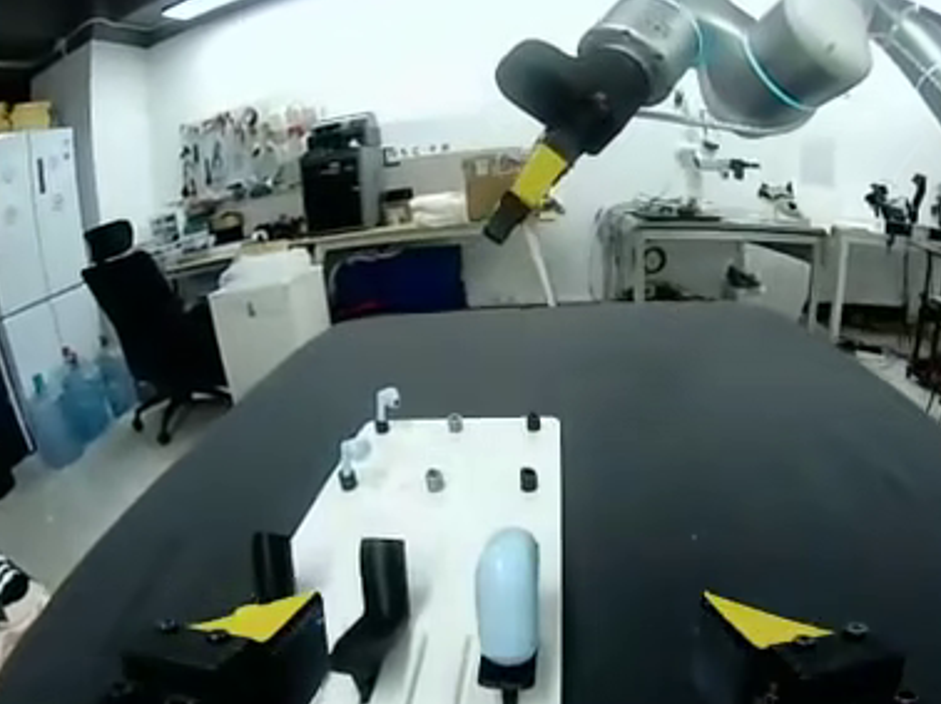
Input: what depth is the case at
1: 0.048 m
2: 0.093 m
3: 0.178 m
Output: 3
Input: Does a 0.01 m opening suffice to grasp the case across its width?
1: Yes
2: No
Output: 2
